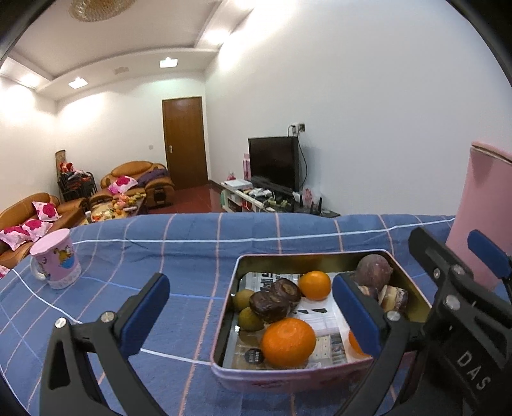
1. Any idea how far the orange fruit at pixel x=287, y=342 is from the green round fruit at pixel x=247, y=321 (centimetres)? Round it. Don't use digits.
five centimetres
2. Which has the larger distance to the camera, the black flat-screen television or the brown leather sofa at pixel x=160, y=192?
the brown leather sofa
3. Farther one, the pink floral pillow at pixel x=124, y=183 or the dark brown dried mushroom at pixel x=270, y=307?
the pink floral pillow
